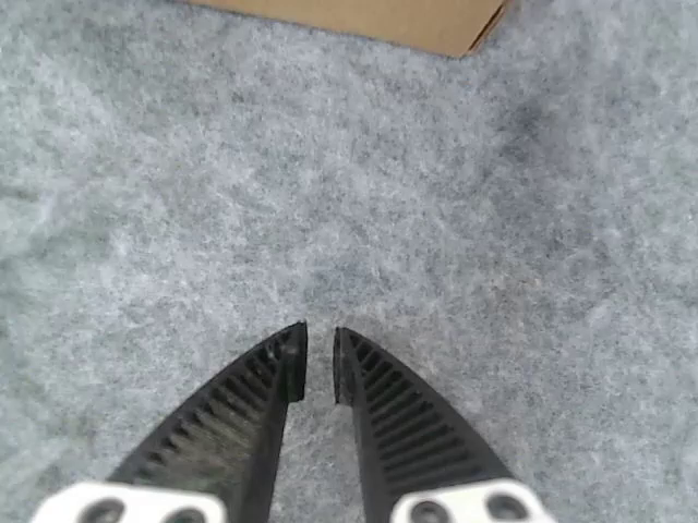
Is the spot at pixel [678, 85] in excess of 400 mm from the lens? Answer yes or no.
No
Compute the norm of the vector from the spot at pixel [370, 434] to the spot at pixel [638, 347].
107 mm
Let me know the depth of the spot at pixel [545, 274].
156 mm
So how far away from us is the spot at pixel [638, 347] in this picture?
157 mm
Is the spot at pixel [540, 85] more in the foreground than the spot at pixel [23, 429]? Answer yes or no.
No
